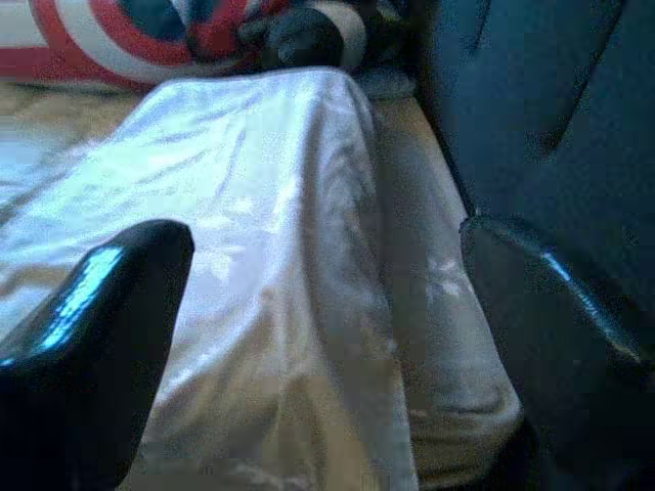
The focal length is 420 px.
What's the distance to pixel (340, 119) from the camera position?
About 52.5 cm

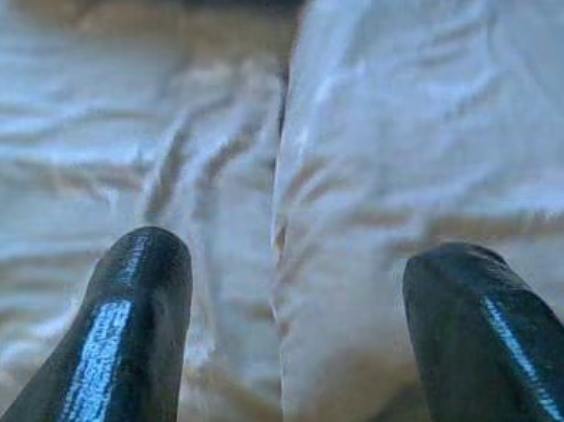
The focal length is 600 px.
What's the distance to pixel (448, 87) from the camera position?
About 54.8 cm

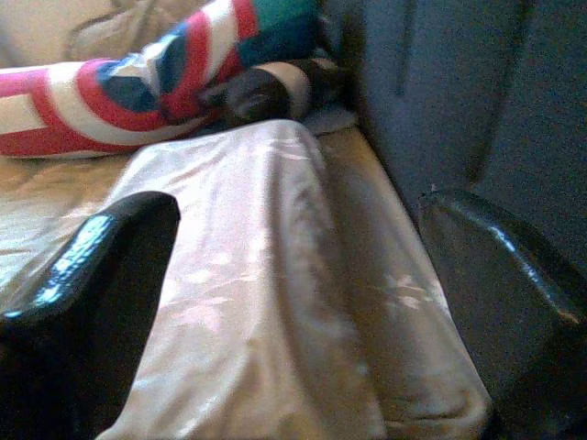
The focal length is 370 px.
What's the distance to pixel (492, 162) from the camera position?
About 36.2 cm

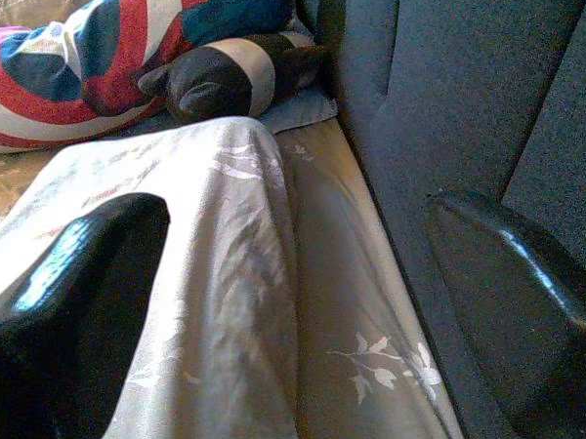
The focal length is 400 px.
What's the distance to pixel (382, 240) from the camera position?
About 53.7 cm

